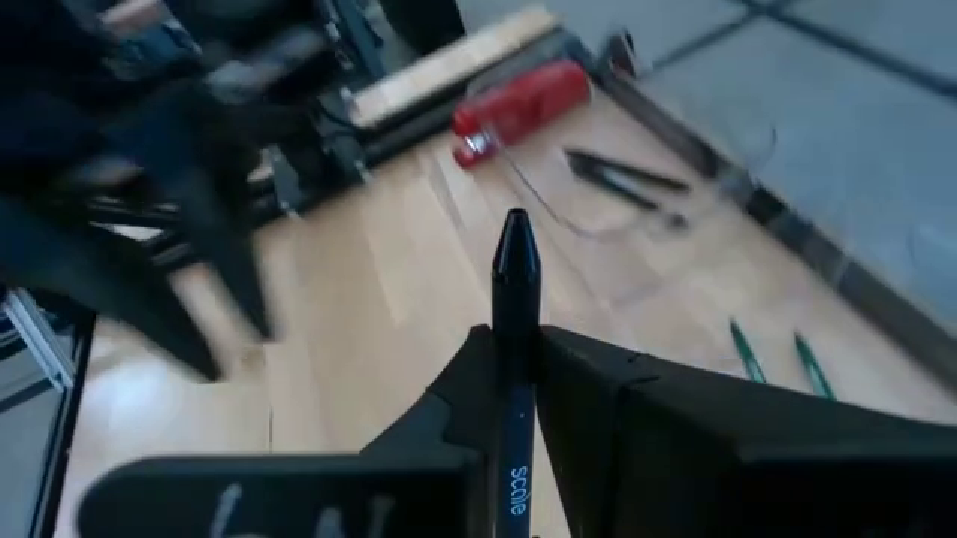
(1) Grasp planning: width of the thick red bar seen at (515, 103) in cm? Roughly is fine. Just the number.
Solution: 7
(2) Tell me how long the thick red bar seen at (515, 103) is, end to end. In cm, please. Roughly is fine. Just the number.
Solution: 17
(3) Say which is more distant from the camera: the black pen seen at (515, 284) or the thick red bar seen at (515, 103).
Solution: thick red bar
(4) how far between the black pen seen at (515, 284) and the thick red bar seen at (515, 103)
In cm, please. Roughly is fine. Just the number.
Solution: 50
